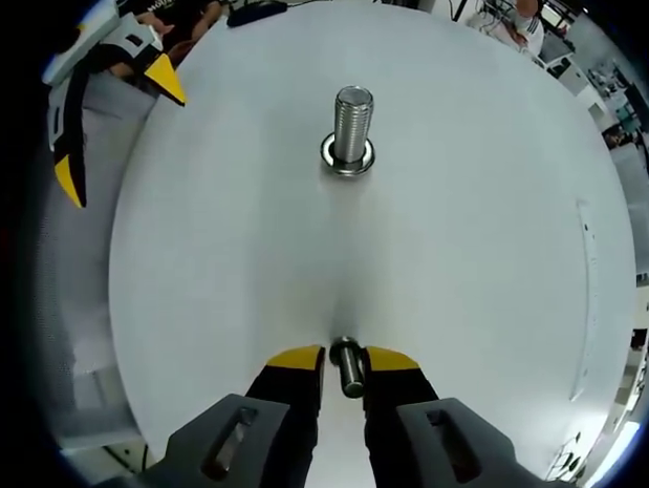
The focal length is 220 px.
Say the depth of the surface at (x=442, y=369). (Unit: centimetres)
12.4 cm
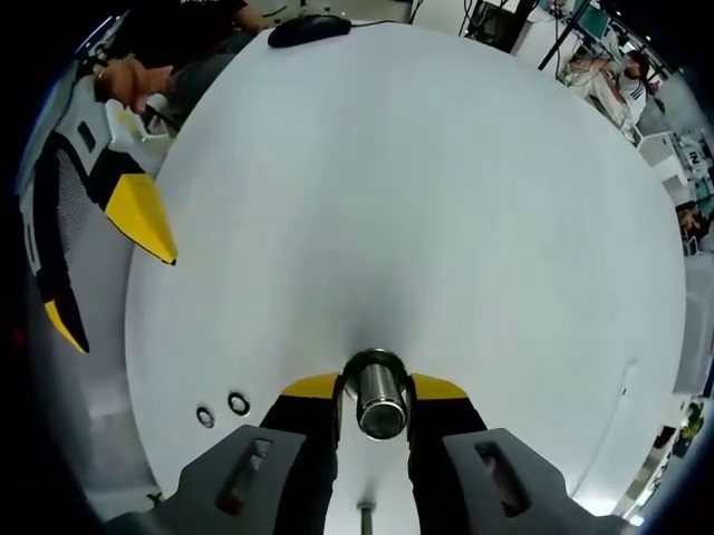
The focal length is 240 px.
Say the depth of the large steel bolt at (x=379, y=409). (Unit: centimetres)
7.3 cm
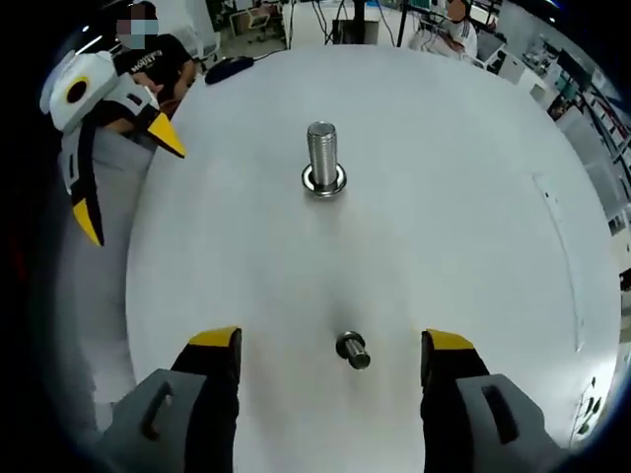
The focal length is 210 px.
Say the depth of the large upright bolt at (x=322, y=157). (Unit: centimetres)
13.0 cm
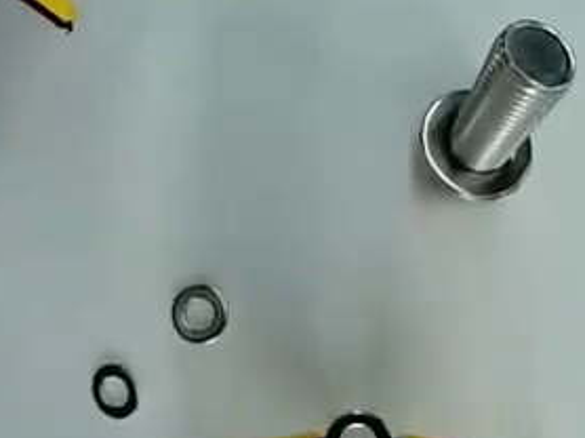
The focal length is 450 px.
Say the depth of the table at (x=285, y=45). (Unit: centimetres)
15.6 cm
